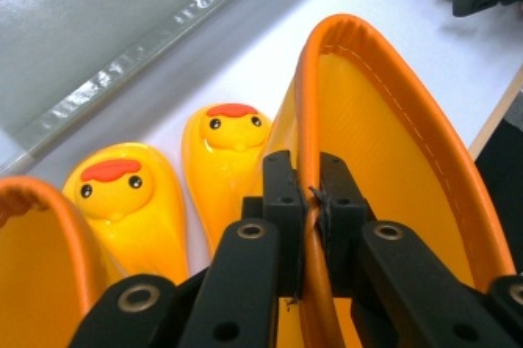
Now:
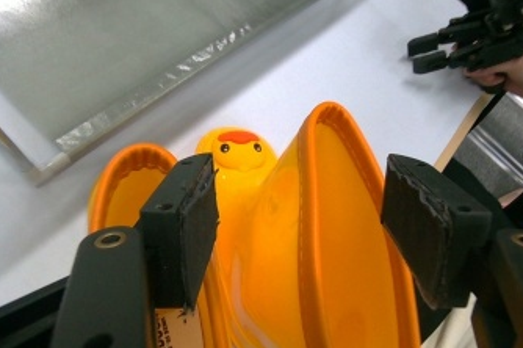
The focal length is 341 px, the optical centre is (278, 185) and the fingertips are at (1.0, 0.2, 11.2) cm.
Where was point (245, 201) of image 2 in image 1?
[239, 186]
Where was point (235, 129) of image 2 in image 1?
[228, 103]
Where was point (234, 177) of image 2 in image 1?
[227, 159]
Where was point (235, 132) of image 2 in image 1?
[228, 105]
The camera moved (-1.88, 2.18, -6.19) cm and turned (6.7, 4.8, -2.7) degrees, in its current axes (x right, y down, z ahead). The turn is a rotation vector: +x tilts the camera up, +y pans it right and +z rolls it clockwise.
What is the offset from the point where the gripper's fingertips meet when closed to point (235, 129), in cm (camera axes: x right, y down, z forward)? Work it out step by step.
Match in image 1: (228, 103)
Lens distortion: small
With the camera's turn undone = (228, 103) rotated by (-6.7, -4.8, 2.7) degrees = (203, 140)
Shift in x = 203 - 235 = -32 px
Pixels from centre = 203 - 278 = -75 px
Depth = (focal length * move right - pixels from centre * move ahead) / shift = (341 * (-1.88) - (-75) * (-6.19)) / (-32) = (-641.08 - 464.25) / (-32) = -1105.33 / (-32) = 34.5 cm
Right of the camera = (x - centre x) * depth / focal length = (235 - 278) * 34.5 / 341 = -4.4 cm
Down from the camera = (y - centre y) * depth / focal length = (129 - 185) * 34.5 / 341 = -5.7 cm
Offset = (right, down, depth) - fingertips = (-4.4, -5.7, 34.5) - (1.0, 0.2, 11.2) = (-5.4, -5.9, 23.3) cm
Between the fingers? no
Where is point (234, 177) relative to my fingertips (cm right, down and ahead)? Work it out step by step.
Match in image 1: (227, 159)
Lens distortion: small
With the camera's turn undone = (227, 159) rotated by (-6.7, -4.8, 2.7) degrees = (198, 196)
Shift in x = 198 - 234 = -36 px
Pixels from centre = 198 - 278 = -80 px
Depth = (focal length * move right - pixels from centre * move ahead) / shift = (341 * (-1.88) - (-80) * (-6.19)) / (-36) = (-641.08 - 495.2) / (-36) = -1136.28 / (-36) = 31.6 cm
Right of the camera = (x - centre x) * depth / focal length = (234 - 278) * 31.6 / 341 = -4.1 cm
Down from the camera = (y - centre y) * depth / focal length = (177 - 185) * 31.6 / 341 = -0.7 cm
Offset = (right, down, depth) - fingertips = (-4.1, -0.7, 31.6) - (1.0, 0.2, 11.2) = (-5.1, -0.9, 20.4) cm
Between the fingers? no
